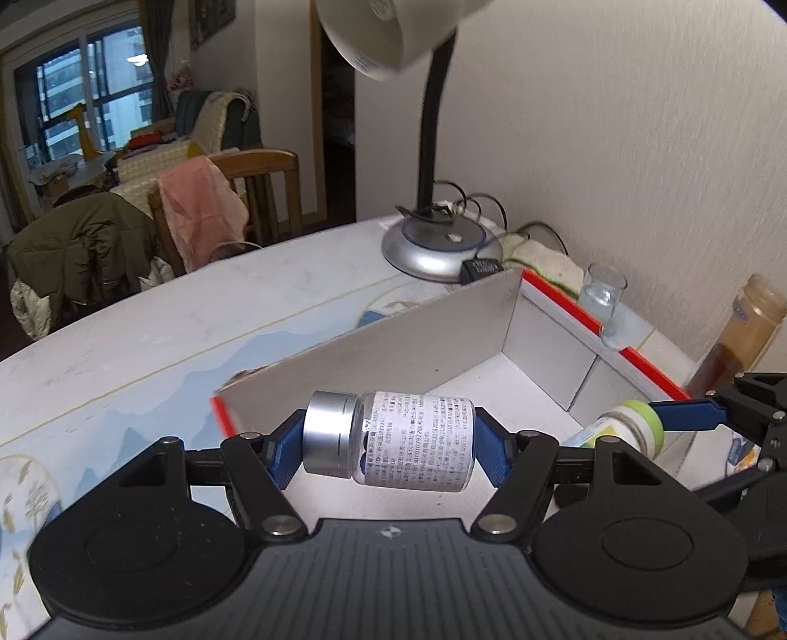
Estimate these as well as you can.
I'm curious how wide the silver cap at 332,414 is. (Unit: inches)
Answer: 0.8 inches
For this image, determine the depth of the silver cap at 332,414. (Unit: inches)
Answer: 5.1 inches
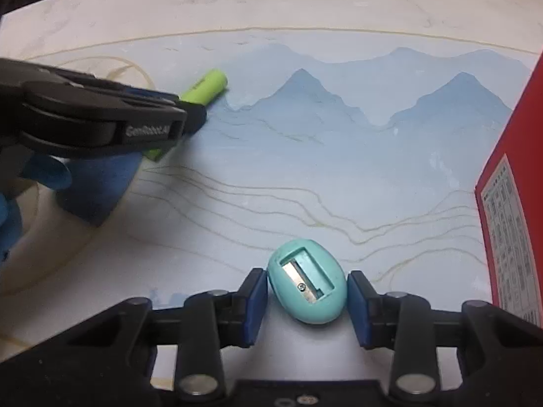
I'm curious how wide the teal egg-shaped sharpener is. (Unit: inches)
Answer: 1.1 inches
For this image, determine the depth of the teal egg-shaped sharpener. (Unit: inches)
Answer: 5.5 inches
